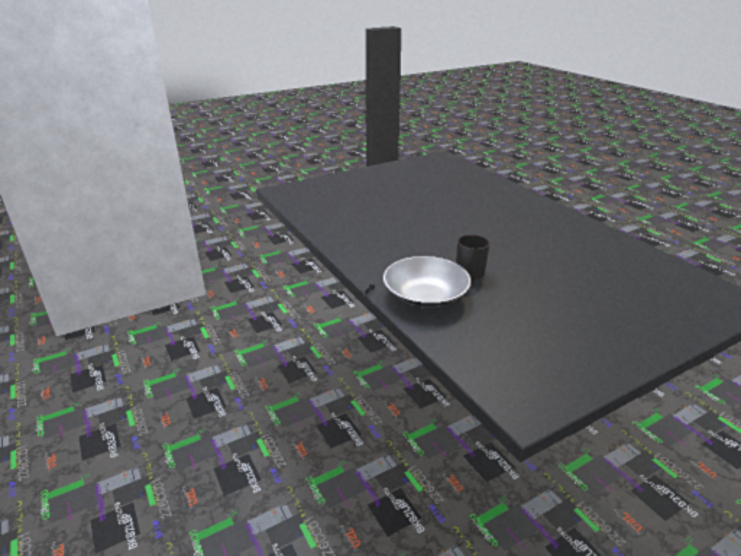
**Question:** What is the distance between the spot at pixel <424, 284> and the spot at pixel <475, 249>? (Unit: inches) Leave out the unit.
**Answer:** 4.7

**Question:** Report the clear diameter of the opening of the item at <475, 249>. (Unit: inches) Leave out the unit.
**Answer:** 2.3

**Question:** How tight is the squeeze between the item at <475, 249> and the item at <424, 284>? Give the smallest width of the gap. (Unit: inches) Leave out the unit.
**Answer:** 0.7

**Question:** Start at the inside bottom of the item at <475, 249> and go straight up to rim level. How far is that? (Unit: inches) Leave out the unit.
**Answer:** 2.6

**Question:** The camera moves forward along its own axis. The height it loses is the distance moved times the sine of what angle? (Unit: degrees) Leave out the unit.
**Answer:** 32

